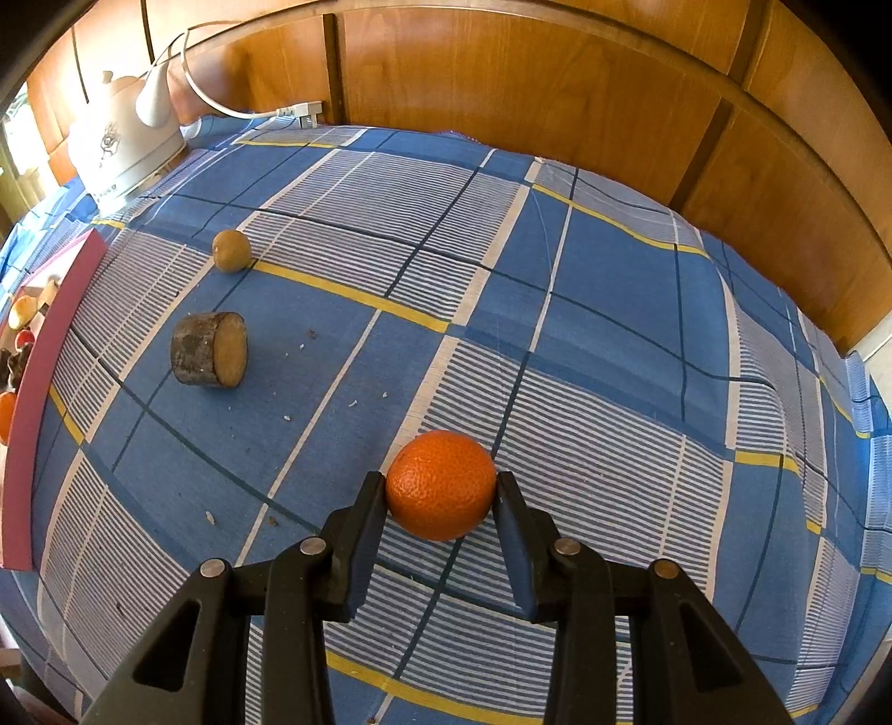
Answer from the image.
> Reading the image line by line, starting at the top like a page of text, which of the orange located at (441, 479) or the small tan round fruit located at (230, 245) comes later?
the orange
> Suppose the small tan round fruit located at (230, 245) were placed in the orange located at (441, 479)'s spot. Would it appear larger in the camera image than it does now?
yes
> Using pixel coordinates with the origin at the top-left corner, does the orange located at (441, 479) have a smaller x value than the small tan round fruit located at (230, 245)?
no
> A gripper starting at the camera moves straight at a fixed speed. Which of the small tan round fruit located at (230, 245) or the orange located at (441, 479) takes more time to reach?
the small tan round fruit
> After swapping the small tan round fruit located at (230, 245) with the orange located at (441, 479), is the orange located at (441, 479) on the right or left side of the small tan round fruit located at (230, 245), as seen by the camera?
left
